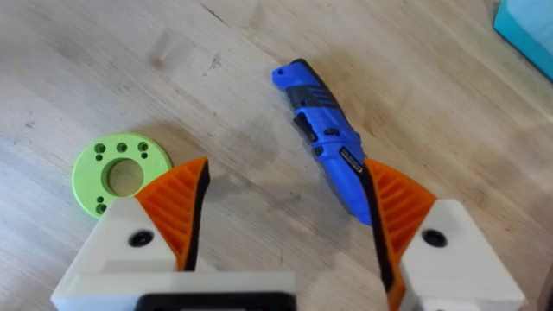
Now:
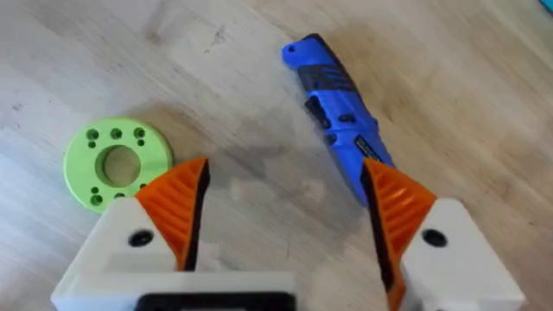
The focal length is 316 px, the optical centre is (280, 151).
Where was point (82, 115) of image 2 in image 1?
[90, 131]
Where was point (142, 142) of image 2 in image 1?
[145, 155]
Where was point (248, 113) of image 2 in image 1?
[242, 129]
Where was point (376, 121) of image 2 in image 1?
[358, 134]
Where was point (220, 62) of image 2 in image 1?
[217, 84]
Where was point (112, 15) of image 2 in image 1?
[120, 44]
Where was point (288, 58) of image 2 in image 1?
[277, 80]
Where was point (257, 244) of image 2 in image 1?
[252, 251]
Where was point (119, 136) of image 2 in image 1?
[124, 149]
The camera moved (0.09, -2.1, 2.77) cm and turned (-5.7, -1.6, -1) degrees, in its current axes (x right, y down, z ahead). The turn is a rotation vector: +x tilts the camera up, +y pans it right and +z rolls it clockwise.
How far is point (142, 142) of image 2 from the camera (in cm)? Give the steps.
Match in image 1: (145, 155)
Lens distortion: small
Corrected for the turn = (145, 155) rotated by (5.7, 1.6, 1) degrees = (155, 121)
Disparity in y = 121 - 142 = -21 px
Pixels from centre = 121 - 151 = -30 px
Depth = (focal length · move down - pixels from centre · move ahead) / disparity = (316 · (-2.1) - (-30) · 2.77) / (-21) = (-663.6 - (-83.1)) / (-21) = -580.5 / (-21) = 27.6 cm
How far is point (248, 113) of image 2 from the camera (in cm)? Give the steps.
Match in image 1: (242, 129)
Lens distortion: small
Corrected for the turn = (242, 129) rotated by (5.7, 1.6, 1) degrees = (251, 97)
Disparity in y = 97 - 113 = -16 px
Pixels from centre = 97 - 151 = -54 px
Depth = (focal length · move down - pixels from centre · move ahead) / disparity = (316 · (-2.1) - (-54) · 2.77) / (-16) = (-663.6 - (-149.58)) / (-16) = -514.02 / (-16) = 32.1 cm
